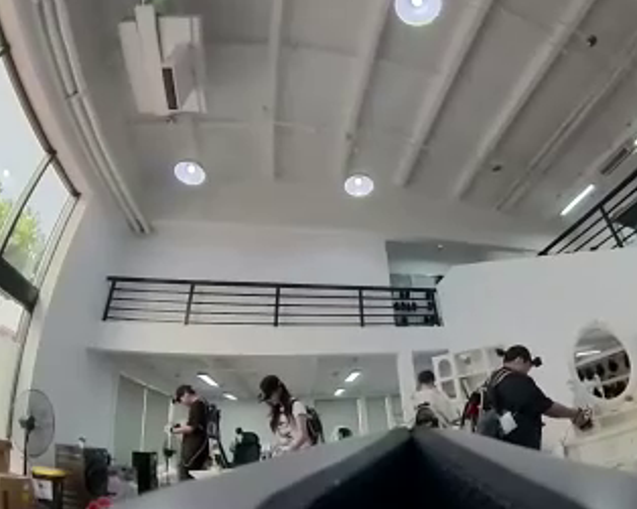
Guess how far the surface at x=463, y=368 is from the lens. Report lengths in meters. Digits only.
3.348
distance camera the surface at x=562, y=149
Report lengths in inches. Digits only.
193.8
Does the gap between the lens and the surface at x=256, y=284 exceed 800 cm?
nope
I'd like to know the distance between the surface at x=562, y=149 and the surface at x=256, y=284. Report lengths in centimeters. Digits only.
664.1
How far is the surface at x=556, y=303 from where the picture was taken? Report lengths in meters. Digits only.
2.498
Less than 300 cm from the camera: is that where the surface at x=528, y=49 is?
nope
